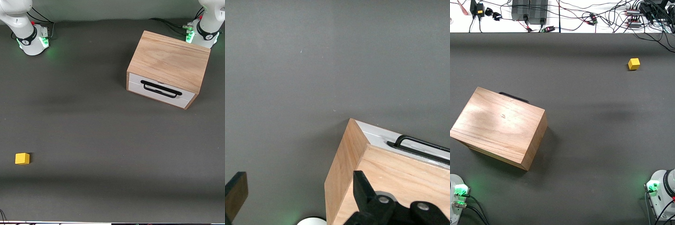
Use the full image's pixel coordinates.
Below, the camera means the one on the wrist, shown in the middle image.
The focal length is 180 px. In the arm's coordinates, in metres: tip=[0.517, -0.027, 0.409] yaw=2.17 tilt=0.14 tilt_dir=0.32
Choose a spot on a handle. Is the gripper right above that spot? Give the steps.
Handle: at (428, 146)
Where the gripper would land: (314, 104)
Gap right in the picture: about 0.297 m
Gap up in the picture: about -0.092 m
Picture right, in the arm's axes = (cos(yaw), sin(yaw)) = (cos(2.17), sin(2.17)) = (-0.564, 0.826)
Picture up, in the arm's axes = (-sin(yaw), cos(yaw)) = (-0.826, -0.564)
Move = gap right * picture right + gap up * picture up = 0.297 * (-0.564, 0.826) + (-0.092) * (-0.826, -0.564) = (-0.092, 0.297) m
New position = tip + move = (0.517, -0.027) + (-0.092, 0.297) = (0.425, 0.270) m
Distance to move = sqrt((-0.092)^2 + 0.297^2) = 0.311 m
Lined up (within 0.02 m)? 0.311 >= 0.02, so no
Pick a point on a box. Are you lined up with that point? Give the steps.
Box: at (348, 173)
Where the gripper would land: (314, 104)
Gap right in the picture: about 0.085 m
Gap up in the picture: about -0.137 m
Picture right, in the arm's axes = (cos(yaw), sin(yaw)) = (cos(2.17), sin(2.17)) = (-0.564, 0.826)
Picture up, in the arm's axes = (-sin(yaw), cos(yaw)) = (-0.826, -0.564)
Move = gap right * picture right + gap up * picture up = 0.085 * (-0.564, 0.826) + (-0.137) * (-0.826, -0.564) = (0.065, 0.147) m
New position = tip + move = (0.517, -0.027) + (0.065, 0.147) = (0.582, 0.120) m
Distance to move = sqrt(0.065^2 + 0.147^2) = 0.161 m
Lined up (within 0.02 m)? 0.161 >= 0.02, so no
